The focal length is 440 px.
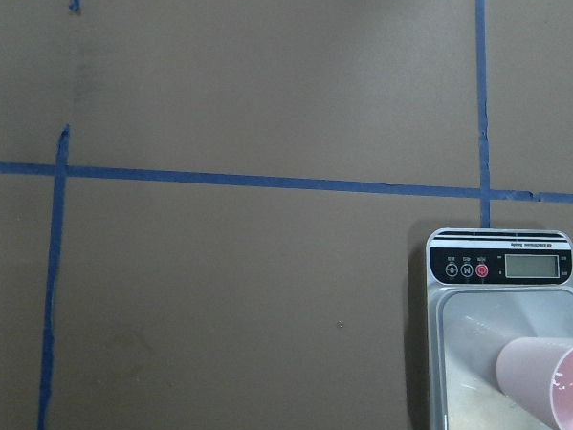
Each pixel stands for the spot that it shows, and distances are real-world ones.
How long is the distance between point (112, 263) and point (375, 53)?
0.319 m

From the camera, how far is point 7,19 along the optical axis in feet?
1.326

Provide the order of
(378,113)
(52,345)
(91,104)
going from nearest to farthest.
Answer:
(52,345)
(91,104)
(378,113)

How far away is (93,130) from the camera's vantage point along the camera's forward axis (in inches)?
15.88

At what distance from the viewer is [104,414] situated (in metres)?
0.378

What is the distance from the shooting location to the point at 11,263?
383mm

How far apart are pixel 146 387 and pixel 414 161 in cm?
32.3

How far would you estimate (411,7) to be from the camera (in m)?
0.451

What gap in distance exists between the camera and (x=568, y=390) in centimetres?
34.2

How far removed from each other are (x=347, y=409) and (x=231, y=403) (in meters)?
0.106

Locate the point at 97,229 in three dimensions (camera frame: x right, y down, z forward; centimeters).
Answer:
(-16.8, 1.3, 39.5)

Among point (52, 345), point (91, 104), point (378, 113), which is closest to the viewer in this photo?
point (52, 345)

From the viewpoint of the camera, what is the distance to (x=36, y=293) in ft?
1.256

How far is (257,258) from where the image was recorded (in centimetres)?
40.8

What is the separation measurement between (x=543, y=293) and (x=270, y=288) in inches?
9.76

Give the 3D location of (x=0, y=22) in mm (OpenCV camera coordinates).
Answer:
(-260, -175, 403)

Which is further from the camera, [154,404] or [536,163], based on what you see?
[536,163]

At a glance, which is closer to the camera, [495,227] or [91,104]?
[91,104]

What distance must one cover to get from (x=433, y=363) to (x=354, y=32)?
322mm

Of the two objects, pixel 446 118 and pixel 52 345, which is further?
pixel 446 118

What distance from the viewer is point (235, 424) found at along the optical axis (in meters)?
0.390

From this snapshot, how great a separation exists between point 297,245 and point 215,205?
0.274ft

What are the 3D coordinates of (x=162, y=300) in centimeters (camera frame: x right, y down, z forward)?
(-11.1, 7.6, 39.5)
